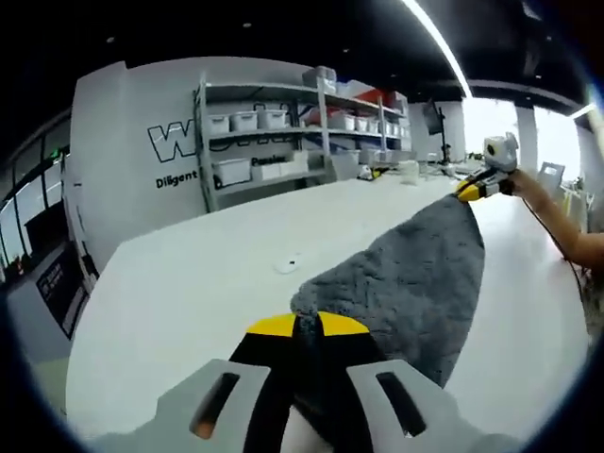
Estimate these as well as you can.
direct distance the spot at [448, 82]–the spot at [279, 118] (m): 4.75
proximity winner the spot at [243, 142] vs the spot at [177, 348]: spot at [177, 348]
depth to the spot at [292, 186] (m): 3.05
the spot at [279, 118] camera depth (m): 2.11
distance camera to the spot at [383, 188] (m): 0.96
farther item, the spot at [448, 82] vs the spot at [422, 207]: spot at [448, 82]
line length the spot at [292, 186] to the spot at [243, 142] (m): 1.01
